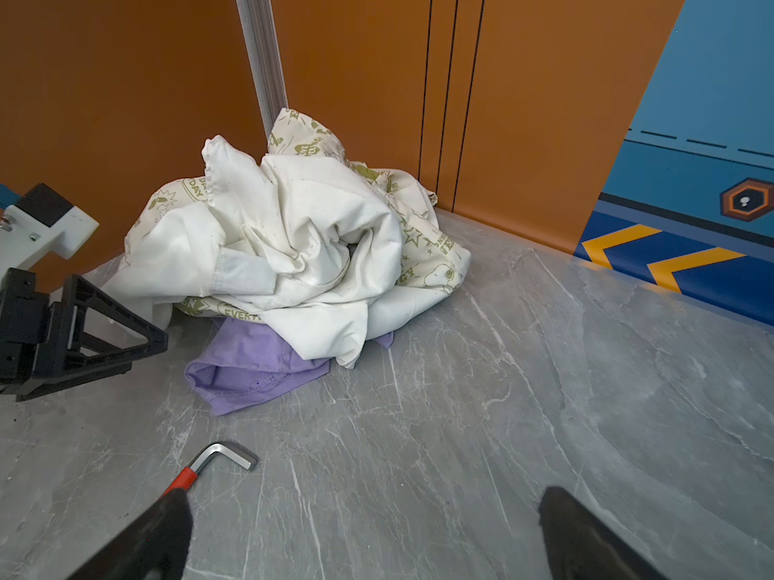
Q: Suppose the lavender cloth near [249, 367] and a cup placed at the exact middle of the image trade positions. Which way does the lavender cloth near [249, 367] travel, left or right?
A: Right.
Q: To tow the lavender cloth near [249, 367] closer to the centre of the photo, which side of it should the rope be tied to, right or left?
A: Right.
